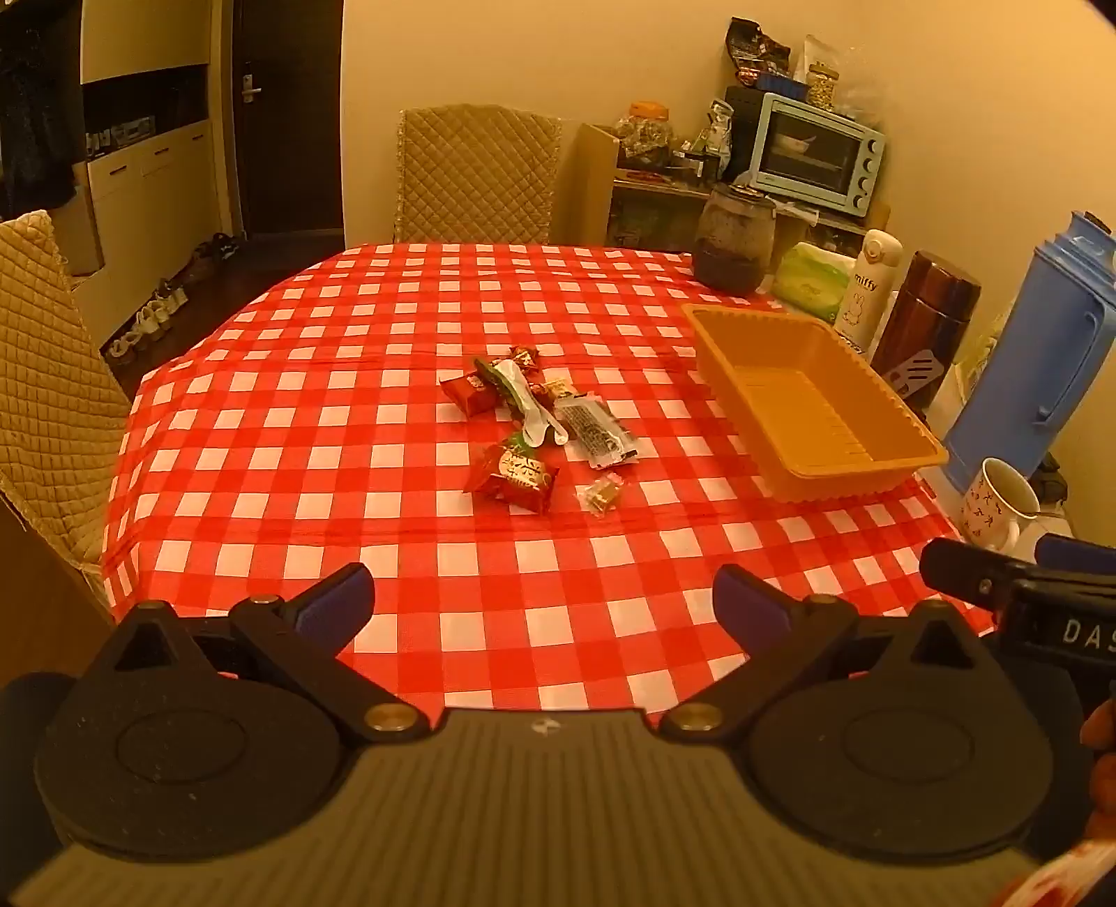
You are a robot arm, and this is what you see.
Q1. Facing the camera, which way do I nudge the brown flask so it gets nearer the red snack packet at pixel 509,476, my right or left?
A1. right

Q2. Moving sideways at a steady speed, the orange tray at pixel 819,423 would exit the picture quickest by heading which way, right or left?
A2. right

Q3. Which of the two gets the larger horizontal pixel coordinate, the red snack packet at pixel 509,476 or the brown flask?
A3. the brown flask

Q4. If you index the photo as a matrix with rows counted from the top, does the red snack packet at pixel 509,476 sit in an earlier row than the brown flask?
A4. no

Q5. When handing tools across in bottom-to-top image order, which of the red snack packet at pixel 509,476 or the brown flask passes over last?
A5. the brown flask

